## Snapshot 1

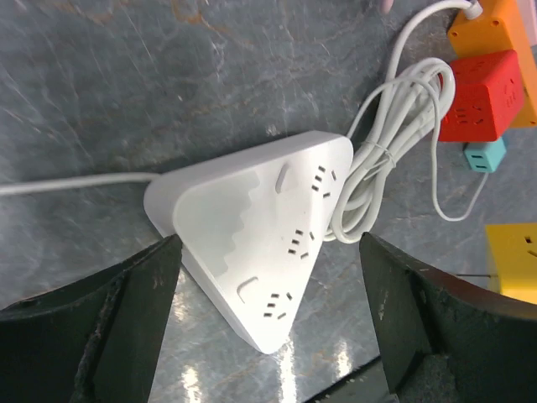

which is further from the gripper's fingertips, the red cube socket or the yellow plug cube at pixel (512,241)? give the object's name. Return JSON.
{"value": "red cube socket"}
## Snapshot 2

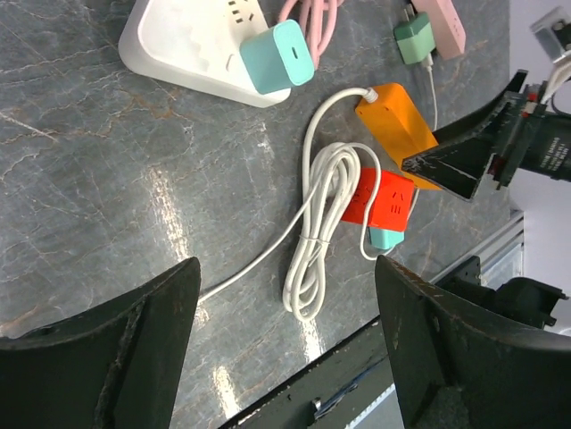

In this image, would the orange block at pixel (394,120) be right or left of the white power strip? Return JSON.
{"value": "right"}
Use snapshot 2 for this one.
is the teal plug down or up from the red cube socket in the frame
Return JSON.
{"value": "up"}
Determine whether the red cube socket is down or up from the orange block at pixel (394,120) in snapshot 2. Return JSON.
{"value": "down"}
